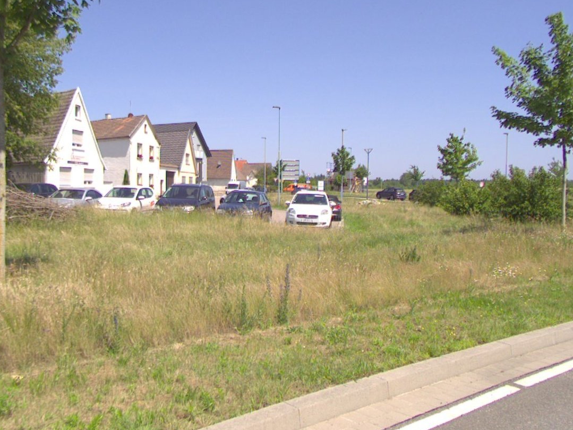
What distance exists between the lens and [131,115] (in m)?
51.2

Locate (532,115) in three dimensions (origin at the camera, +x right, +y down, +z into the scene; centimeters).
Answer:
(717, -286, 1682)

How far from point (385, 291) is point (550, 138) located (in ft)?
39.5

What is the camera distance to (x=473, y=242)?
13.7 metres

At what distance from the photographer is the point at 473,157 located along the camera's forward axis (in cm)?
4311

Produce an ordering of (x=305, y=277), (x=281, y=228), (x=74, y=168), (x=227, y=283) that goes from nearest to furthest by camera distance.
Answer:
(x=227, y=283), (x=305, y=277), (x=281, y=228), (x=74, y=168)

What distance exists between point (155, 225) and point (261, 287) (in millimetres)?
8232

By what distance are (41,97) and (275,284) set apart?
20938 millimetres

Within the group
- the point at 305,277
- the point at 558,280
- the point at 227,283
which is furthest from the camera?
the point at 558,280

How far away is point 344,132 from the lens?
60.9 metres

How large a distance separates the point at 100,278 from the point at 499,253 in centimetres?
912

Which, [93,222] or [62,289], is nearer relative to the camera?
[62,289]

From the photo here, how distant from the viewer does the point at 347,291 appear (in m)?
7.34

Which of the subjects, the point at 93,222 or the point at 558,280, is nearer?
the point at 558,280

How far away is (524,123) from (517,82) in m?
1.42

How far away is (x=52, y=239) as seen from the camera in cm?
1105

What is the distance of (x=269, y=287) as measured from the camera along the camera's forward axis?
22.7 ft

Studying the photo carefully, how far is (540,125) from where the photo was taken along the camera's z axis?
16802 mm

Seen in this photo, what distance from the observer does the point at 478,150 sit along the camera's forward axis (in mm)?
44202

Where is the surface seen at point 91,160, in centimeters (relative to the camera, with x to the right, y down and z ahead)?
(-1485, -399, 3836)

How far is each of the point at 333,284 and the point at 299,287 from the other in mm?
567

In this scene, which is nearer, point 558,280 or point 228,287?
point 228,287

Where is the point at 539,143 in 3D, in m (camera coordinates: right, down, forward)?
(7.62, -2.12, 17.43)
